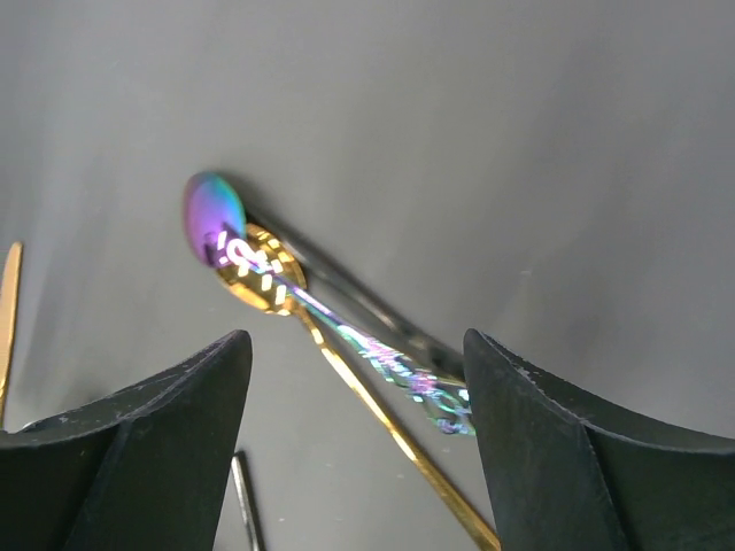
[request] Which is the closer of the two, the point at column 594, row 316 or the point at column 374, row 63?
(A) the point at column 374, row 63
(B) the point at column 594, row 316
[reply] B
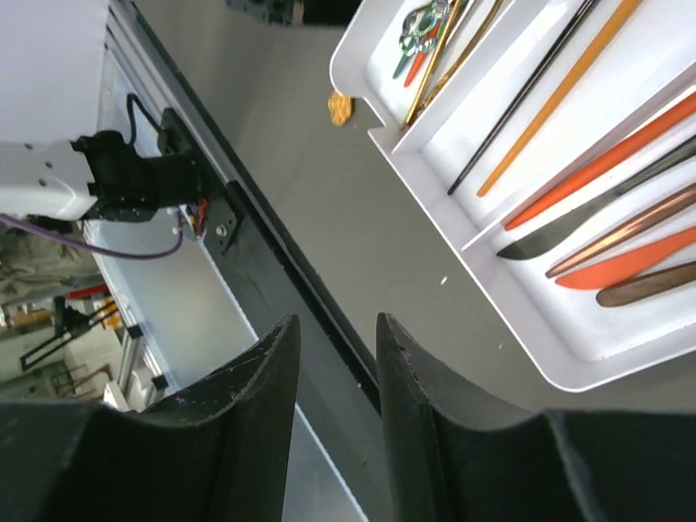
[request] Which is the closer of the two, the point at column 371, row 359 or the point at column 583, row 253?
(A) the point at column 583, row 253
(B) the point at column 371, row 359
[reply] A
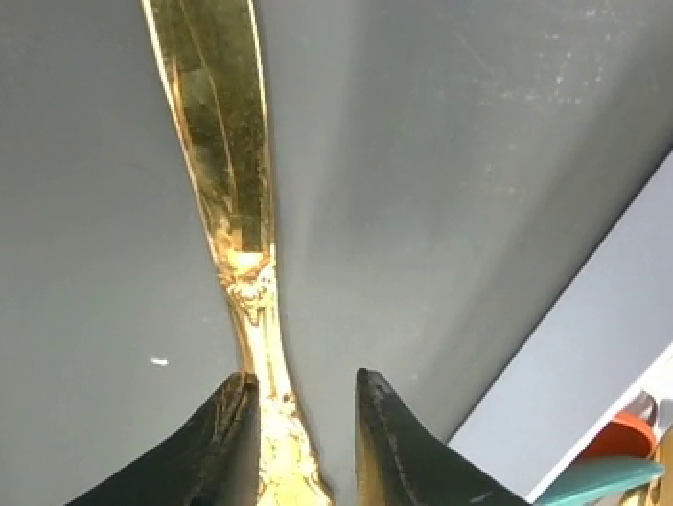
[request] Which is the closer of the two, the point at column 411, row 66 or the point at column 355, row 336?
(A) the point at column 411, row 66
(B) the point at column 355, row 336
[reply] A
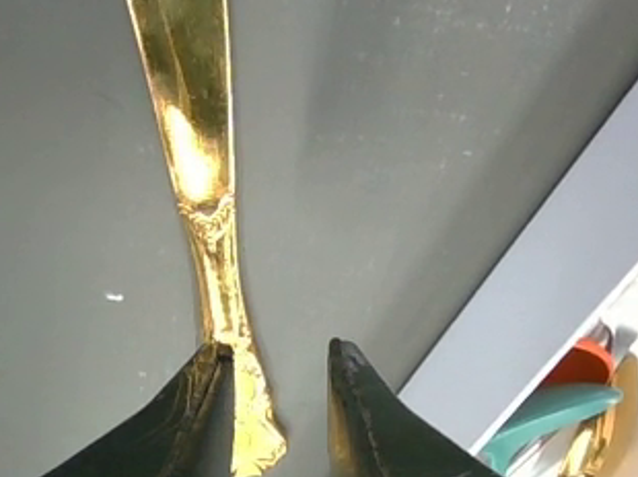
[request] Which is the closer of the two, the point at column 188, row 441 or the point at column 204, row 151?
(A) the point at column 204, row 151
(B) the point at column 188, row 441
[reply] B
